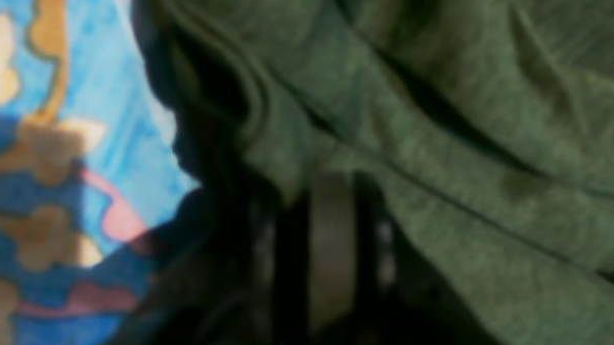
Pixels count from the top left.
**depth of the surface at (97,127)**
11.0 cm.

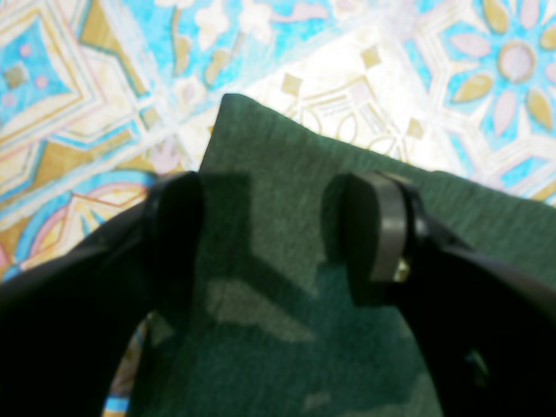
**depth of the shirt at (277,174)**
11.4 cm.

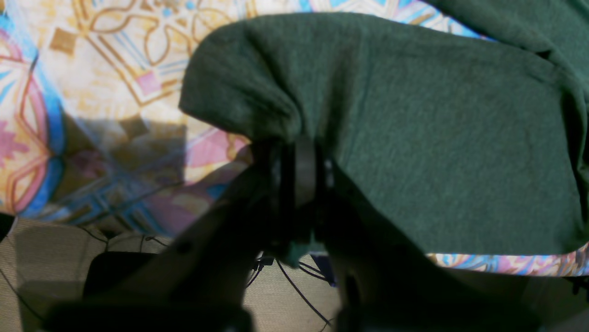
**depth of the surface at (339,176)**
9.2 cm.

